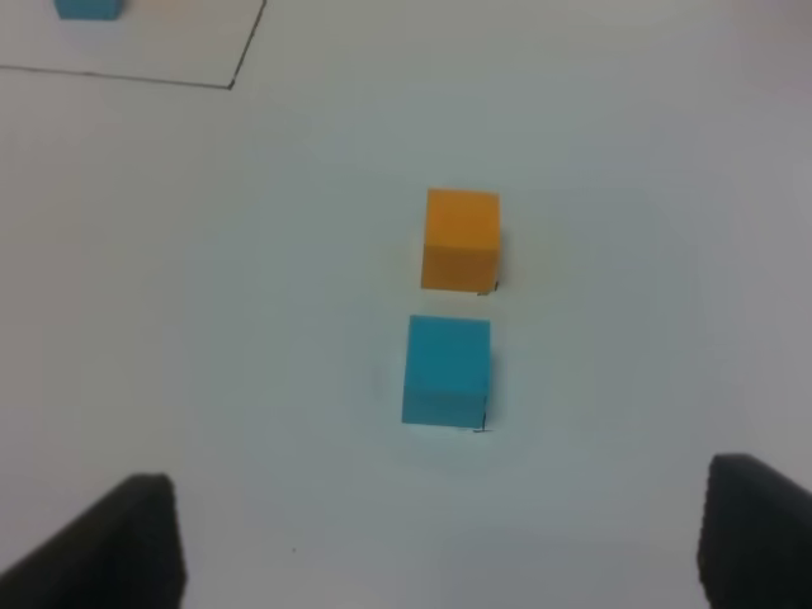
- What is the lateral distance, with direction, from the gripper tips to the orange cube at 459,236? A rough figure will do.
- I need to move sideways to line up with the orange cube at 459,236, and the move is 34 millimetres right.
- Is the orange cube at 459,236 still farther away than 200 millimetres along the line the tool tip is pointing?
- Yes
